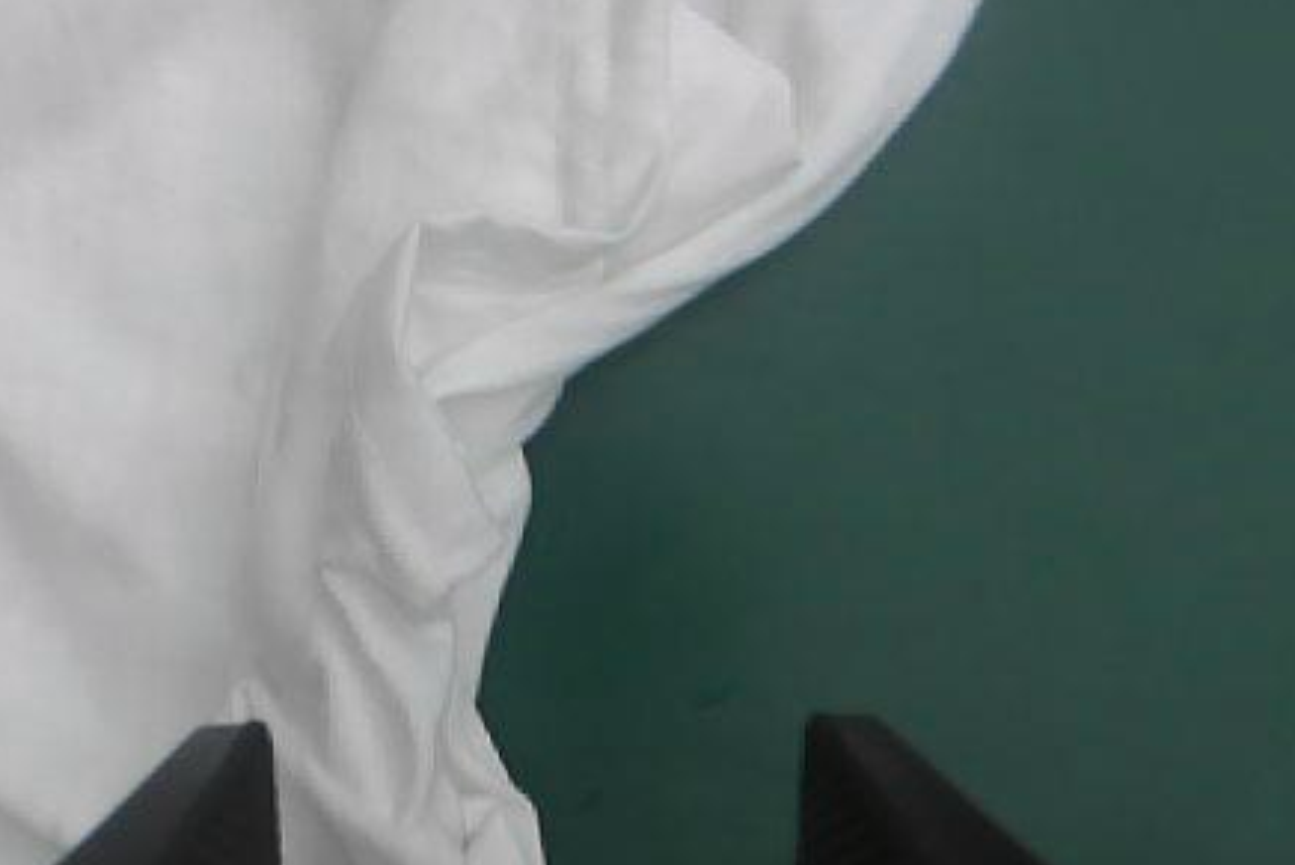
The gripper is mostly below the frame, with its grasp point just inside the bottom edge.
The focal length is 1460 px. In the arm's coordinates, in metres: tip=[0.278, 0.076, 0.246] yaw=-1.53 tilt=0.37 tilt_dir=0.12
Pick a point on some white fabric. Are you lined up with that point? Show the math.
White fabric: at (108, 209)
Spot straight below the gripper: (531, 609)
Gap right in the image ~ -0.085 m
Gap up in the image ~ 0.077 m
Image right, in the arm's axes = (cos(yaw), sin(yaw)) = (cos(-1.53), sin(-1.53)) = (0.041, -0.999)
Image up, in the arm's axes = (-sin(yaw), cos(yaw)) = (0.999, 0.041)
Move = gap right * image right + gap up * image up = -0.085 * (0.041, -0.999) + 0.077 * (0.999, 0.041) = (0.073, 0.088) m
Target = tip + move = (0.278, 0.076) + (0.073, 0.088) = (0.351, 0.164) m
Length of the move = sqrt(0.073**2 + 0.088**2) = 0.114 m
Lined up (within 0.02 m)? 0.114 >= 0.02, so no
